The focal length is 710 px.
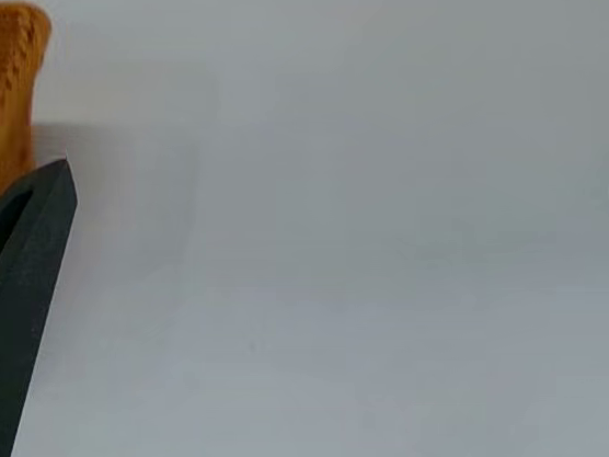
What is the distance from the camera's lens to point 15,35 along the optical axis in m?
0.378

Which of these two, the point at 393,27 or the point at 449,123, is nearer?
the point at 449,123

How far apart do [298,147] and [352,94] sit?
0.189ft

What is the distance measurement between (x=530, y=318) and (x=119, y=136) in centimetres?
25.5

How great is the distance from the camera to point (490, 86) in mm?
438

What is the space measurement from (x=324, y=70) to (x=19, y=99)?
199 mm

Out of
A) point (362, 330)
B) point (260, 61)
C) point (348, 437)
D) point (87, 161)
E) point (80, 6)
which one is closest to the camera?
point (348, 437)

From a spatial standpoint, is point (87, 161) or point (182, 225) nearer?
point (182, 225)

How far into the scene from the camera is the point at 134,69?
0.468 meters

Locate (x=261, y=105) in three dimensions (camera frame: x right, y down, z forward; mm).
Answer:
(-27, -76, 436)

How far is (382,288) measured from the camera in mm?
339

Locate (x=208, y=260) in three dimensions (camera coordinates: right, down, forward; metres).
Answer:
(-0.048, 0.016, 0.355)

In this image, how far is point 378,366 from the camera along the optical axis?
1.020 ft

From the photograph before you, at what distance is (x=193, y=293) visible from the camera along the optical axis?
1.120 feet

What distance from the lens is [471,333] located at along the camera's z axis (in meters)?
0.320

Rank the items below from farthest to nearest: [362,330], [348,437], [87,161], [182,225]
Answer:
[87,161] → [182,225] → [362,330] → [348,437]

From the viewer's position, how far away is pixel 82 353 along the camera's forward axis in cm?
32.1

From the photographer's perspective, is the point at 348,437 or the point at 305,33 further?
the point at 305,33

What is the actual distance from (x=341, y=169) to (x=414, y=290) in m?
0.091

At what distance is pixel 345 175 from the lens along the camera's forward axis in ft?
1.283

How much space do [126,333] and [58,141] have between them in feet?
0.504

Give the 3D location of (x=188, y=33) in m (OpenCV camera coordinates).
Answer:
(-0.082, -0.138, 0.496)

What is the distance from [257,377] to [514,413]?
0.108 meters
